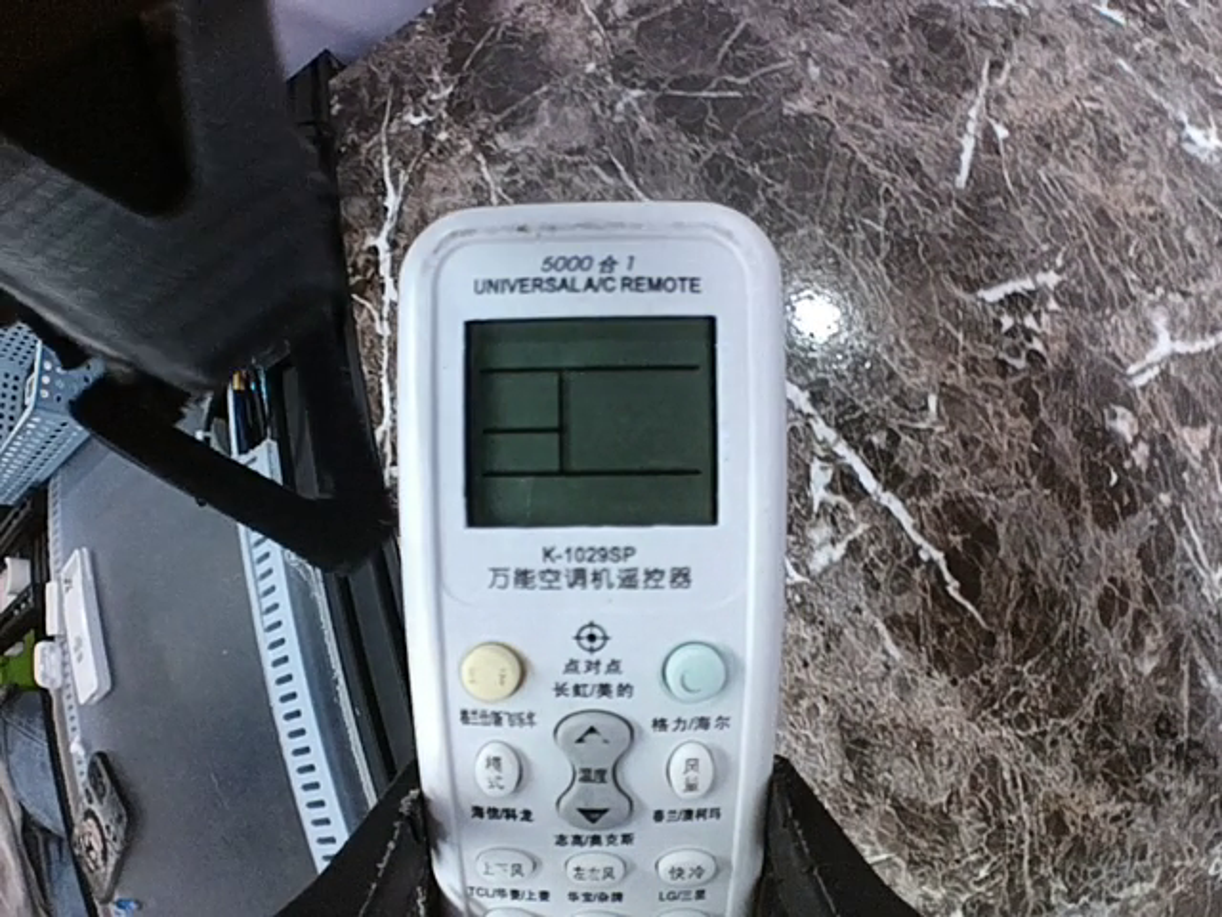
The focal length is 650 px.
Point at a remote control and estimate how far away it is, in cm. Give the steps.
Position in the image: (592, 348)
Edge pixels: (405, 559), (781, 559)
Size in the image = 781 - 405 = 376 px
Physical size ~ 4.6 cm
Depth = focal length * physical size / size in the image = 650 * 4.6 / 376 = 8.0 cm
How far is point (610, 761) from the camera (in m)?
0.076
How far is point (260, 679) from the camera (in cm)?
34.9
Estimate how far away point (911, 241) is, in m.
0.248
